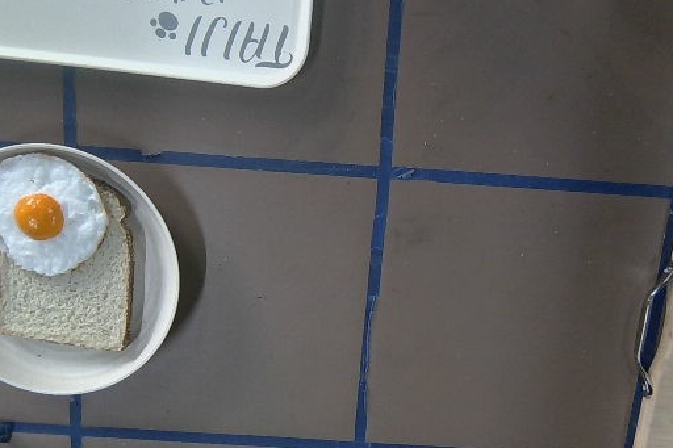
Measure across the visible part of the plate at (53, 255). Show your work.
Physical size ~ 20.0 cm
Endpoints: (53, 145), (53, 393)
Size in pixels = 393 - 145 = 248 px
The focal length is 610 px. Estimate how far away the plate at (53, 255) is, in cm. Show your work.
Depth = focal length * physical size / size in pixels = 610 * 20.0 / 248 = 49.2 cm
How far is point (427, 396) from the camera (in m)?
0.524
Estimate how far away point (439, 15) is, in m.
0.458
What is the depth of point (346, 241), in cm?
49.4
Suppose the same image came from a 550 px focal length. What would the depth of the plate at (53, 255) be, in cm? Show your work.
Depth = focal length * physical size / size in pixels = 550 * 20.0 / 248 = 44.4 cm
